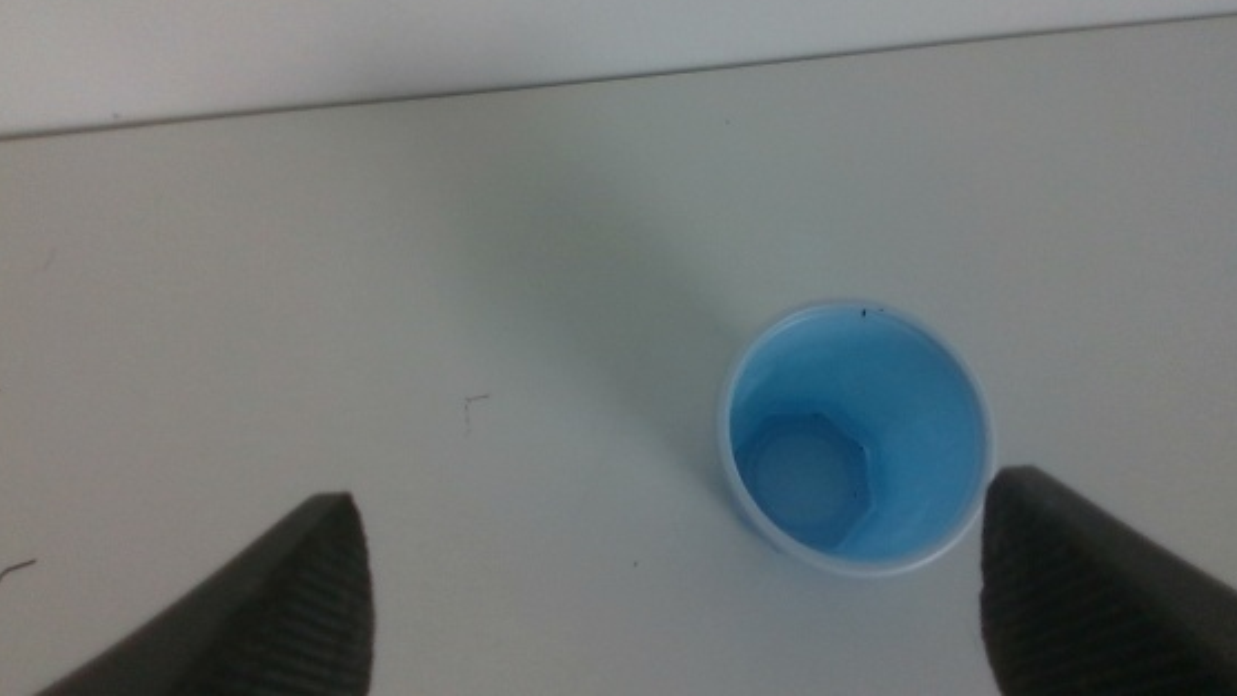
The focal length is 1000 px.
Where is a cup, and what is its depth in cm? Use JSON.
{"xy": [853, 425], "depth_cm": 33.1}
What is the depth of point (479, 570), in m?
0.320
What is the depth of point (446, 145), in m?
0.379
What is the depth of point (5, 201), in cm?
36.2
